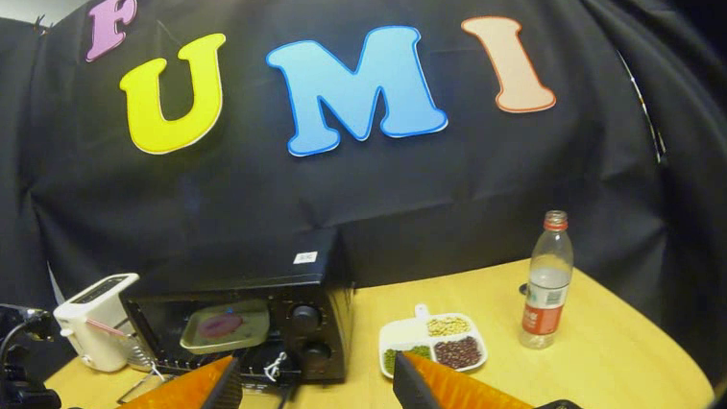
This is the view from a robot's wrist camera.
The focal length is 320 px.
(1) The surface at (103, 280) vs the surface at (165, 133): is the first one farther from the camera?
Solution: Nope.
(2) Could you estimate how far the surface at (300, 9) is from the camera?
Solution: Around 58.4cm.
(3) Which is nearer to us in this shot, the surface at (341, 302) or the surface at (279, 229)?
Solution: The surface at (341, 302).
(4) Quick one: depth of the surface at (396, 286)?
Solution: Around 67.8cm.
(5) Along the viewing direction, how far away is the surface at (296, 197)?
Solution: Around 64.6cm.
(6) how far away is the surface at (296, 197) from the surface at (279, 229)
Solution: Around 9.2cm.
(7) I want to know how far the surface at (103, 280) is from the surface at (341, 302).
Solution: Around 56.0cm.
